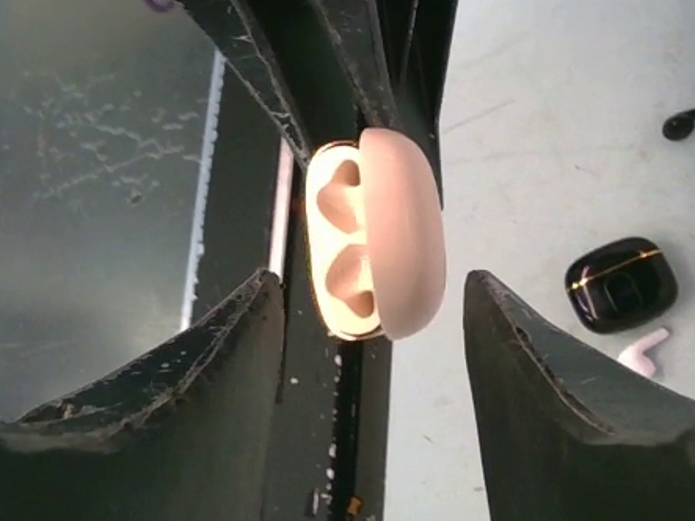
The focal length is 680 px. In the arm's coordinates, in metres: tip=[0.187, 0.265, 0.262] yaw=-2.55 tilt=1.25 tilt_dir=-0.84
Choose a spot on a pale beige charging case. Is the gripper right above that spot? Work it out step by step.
Pale beige charging case: at (371, 189)
Going straight down, the gripper lands at: (561, 379)
Error right in the picture ≈ 0.011 m (measured in the arm's xy plane; from this camera angle, the point appears left of the landing spot)
Error up in the picture ≈ 0.012 m
Picture right, in the arm's axes = (cos(yaw), sin(yaw)) = (cos(-2.55), sin(-2.55)) = (-0.830, -0.558)
Picture up, in the arm's axes = (-sin(yaw), cos(yaw)) = (0.558, -0.830)
Move = error right × picture right + error up × picture up = 0.011 × (-0.830, -0.558) + 0.012 × (0.558, -0.830) = (-0.002, -0.016) m
Goal = tip + move = (0.187, 0.265) + (-0.002, -0.016) = (0.185, 0.249) m
Length of the move = √((-0.002)² + (-0.016)²) = 0.016 m
Lined up (within 0.02 m)? 0.016 < 0.02, so yes
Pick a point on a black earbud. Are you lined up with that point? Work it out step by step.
Black earbud: at (680, 124)
Going straight down, the gripper lands at: (561, 379)
Error right in the picture ≈ 0.079 m
Error up in the picture ≈ 0.131 m
Picture right, in the arm's axes = (cos(yaw), sin(yaw)) = (cos(-2.55), sin(-2.55)) = (-0.830, -0.558)
Picture up, in the arm's axes = (-sin(yaw), cos(yaw)) = (0.558, -0.830)
Move = error right × picture right + error up × picture up = 0.079 × (-0.830, -0.558) + 0.131 × (0.558, -0.830) = (0.008, -0.153) m
Goal = tip + move = (0.187, 0.265) + (0.008, -0.153) = (0.195, 0.112) m
Length of the move = √(0.008² + (-0.153)²) = 0.153 m
Lined up (within 0.02 m)? 0.153 ≥ 0.02, so no
